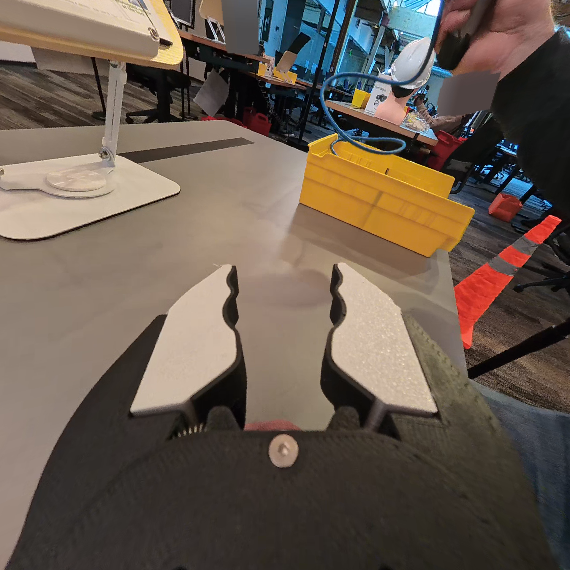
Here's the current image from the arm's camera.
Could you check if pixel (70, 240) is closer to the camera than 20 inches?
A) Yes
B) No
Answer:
A
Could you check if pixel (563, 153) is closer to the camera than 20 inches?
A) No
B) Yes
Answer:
B
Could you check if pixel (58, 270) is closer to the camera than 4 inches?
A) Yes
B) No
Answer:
B
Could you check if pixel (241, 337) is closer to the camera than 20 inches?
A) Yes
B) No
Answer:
A
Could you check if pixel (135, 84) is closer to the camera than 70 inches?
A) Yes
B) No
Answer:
B
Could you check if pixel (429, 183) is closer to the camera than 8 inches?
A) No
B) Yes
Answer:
A
